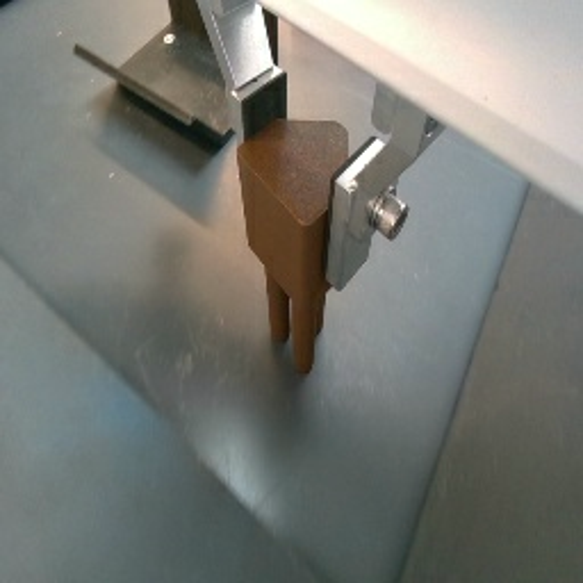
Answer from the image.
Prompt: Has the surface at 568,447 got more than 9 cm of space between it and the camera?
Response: Yes.

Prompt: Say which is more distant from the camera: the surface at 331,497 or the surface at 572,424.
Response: Farther: the surface at 331,497

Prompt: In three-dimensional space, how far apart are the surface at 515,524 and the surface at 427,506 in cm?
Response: My estimate is 3.7 cm.

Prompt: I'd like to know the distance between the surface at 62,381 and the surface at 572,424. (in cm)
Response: About 22.7 cm.

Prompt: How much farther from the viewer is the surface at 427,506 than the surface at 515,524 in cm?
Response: 2.8 cm more distance.

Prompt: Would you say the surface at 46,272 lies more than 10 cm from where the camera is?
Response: Yes.

